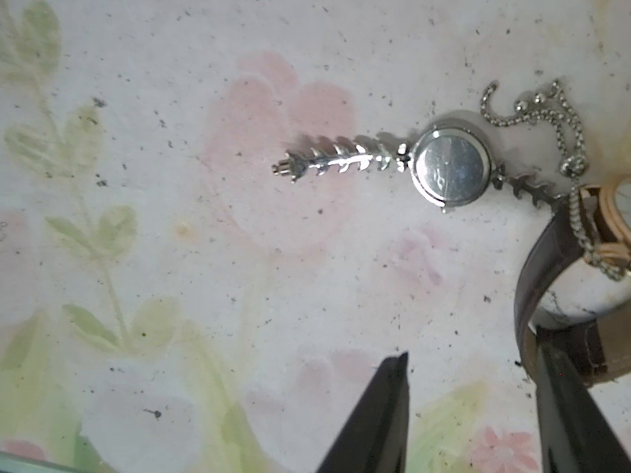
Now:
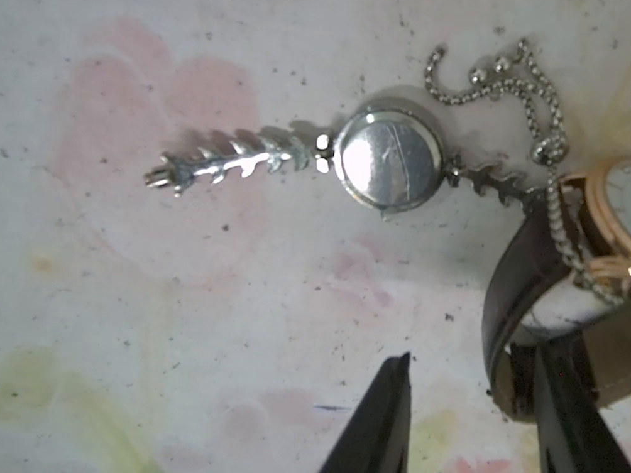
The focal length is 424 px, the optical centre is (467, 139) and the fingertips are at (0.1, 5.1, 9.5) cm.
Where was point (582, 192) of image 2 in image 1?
[597, 198]
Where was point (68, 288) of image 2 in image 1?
[197, 251]
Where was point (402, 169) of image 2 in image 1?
[459, 173]
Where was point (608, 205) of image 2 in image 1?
[616, 208]
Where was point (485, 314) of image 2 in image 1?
[516, 297]
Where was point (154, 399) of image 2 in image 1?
[247, 349]
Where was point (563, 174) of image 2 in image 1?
[583, 184]
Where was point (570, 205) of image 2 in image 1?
[587, 209]
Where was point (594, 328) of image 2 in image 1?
[606, 318]
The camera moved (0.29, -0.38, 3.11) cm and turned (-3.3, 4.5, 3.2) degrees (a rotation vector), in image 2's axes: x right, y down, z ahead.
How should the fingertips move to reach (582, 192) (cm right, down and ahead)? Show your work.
Match in image 1: (597, 198)
Lens distortion: small
With the camera's turn undone = (597, 198) rotated by (3.3, -4.5, -3.2) degrees = (563, 166)
Disparity in y = 166 - 192 = -26 px
Pixels from centre = 166 - 139 = 27 px
Depth = (focal length · move down - pixels from centre · move ahead) / disparity = (424 · (-0.38) - 27 · 3.11) / (-26) = (-161.12 - 83.97) / (-26) = -245.09 / (-26) = 9.4 cm
Right of the camera = (x - centre x) · depth / focal length = (582 - 467) · 9.4 / 424 = 2.5 cm
Down from the camera = (y - centre y) · depth / focal length = (192 - 139) · 9.4 / 424 = 1.2 cm
From the fingertips = (right, down, depth) - fingertips = (2.5, 1.2, 9.4) - (0.1, 5.1, 9.5) = (2.4, -3.9, -0.1) cm
Between the fingers? no
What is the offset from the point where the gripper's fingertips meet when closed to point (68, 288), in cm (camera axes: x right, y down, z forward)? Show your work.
Match in image 1: (197, 251)
Lens distortion: small
With the camera's turn undone = (197, 251) rotated by (3.3, -4.5, -3.2) degrees = (159, 247)
Disparity in x = 159 - 68 = 91 px
Pixels from centre = 159 - 467 = -308 px
Depth = (focal length · move right - pixels from centre · move ahead) / disparity = (424 · 0.29 - (-308) · 3.11) / 91 = (122.96 - (-957.88)) / 91 = 1080.84 / 91 = 11.9 cm
Right of the camera ≈ -11.3 cm
Down from the camera ≈ 3.9 cm
From the fingertips = (right, down, depth) - fingertips = (-11.3, 3.9, 11.9) - (0.1, 5.1, 9.5) = (-11.4, -1.2, 2.4) cm
Between the fingers? no
